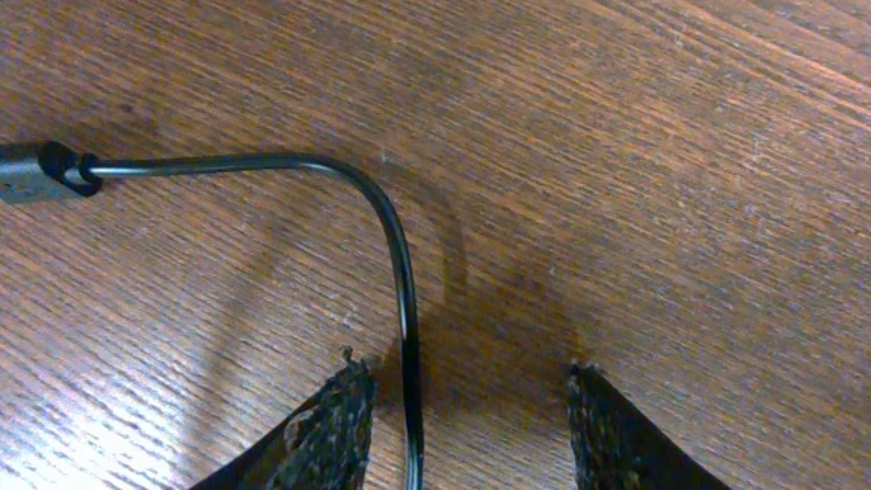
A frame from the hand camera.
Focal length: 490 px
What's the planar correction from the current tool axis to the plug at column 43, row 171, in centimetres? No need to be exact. 9 centimetres left, then 4 centimetres up
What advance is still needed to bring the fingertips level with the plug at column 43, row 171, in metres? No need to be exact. ~0.02 metres
